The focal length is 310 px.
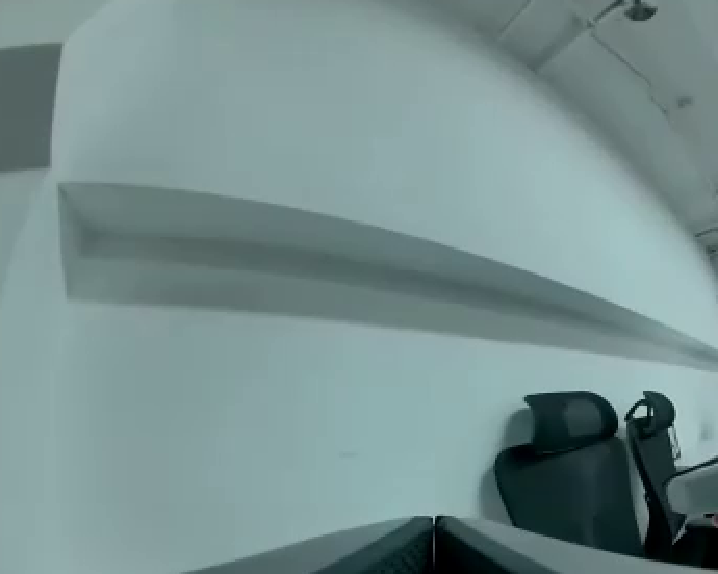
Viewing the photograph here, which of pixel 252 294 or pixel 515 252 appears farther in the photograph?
pixel 515 252

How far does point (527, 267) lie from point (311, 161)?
0.61m

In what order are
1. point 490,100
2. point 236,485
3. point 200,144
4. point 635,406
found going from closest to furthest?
point 236,485 → point 200,144 → point 635,406 → point 490,100

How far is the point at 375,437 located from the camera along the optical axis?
0.64 meters

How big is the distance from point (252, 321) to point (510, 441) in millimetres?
739

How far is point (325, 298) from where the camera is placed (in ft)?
2.45

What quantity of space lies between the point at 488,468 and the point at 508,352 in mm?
364

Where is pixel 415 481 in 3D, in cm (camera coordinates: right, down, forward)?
(11.3, 43.8, 61.5)

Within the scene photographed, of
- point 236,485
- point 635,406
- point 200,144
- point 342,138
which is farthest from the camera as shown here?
point 635,406

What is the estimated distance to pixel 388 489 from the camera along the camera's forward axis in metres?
0.59

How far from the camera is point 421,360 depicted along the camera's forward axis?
757 mm

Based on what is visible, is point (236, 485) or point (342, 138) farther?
point (342, 138)

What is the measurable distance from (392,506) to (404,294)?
0.52 meters

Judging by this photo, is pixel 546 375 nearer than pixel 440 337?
No

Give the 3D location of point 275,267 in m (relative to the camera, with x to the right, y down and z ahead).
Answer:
(-0.188, -0.047, 0.739)

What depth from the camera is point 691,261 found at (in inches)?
78.43

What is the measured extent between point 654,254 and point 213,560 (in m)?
2.40

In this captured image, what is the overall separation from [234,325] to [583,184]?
5.039 ft

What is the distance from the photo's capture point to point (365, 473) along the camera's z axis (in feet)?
1.95

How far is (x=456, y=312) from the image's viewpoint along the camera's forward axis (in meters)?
0.86

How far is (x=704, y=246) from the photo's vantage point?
267.6 cm

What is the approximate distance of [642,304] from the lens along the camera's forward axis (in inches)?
42.32

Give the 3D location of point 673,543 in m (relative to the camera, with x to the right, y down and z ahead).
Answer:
(0.977, 0.780, 0.456)
